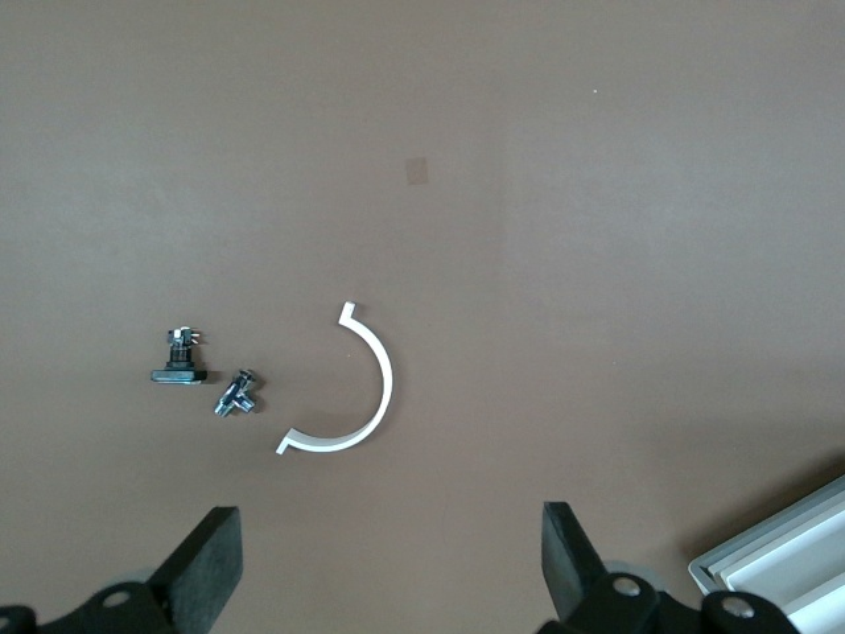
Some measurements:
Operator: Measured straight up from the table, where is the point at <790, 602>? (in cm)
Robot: 10.3
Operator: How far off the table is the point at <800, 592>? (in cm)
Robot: 10.0
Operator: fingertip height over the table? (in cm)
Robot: 43.7
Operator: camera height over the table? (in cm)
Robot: 59.3
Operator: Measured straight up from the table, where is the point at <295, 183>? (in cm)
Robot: 0.0
